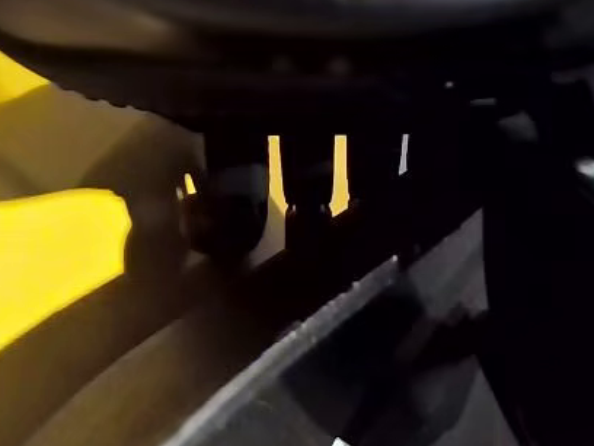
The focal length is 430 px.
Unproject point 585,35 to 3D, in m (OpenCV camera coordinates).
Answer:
(0.033, -0.022, 0.047)

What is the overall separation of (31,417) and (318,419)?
7.1 cm

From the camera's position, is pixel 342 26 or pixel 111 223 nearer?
pixel 342 26

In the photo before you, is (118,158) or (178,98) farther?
(118,158)

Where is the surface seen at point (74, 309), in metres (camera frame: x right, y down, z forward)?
(-0.053, 0.021, 0.111)

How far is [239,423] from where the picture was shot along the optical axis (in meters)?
0.084

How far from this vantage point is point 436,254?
0.092 meters

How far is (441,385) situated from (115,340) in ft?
0.275

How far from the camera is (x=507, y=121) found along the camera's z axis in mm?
61

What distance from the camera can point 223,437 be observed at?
0.268ft

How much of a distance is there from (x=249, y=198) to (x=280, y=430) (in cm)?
5.7

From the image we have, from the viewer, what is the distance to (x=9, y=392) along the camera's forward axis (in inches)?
4.15

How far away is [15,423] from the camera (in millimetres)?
113

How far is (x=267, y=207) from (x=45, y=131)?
5.8cm

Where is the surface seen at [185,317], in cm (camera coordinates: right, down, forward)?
(-2.5, 2.1, 10.1)

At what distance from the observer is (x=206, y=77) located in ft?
0.198

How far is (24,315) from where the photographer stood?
0.107 metres

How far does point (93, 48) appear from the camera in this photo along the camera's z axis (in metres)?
0.059

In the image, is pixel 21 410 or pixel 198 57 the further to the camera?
pixel 21 410
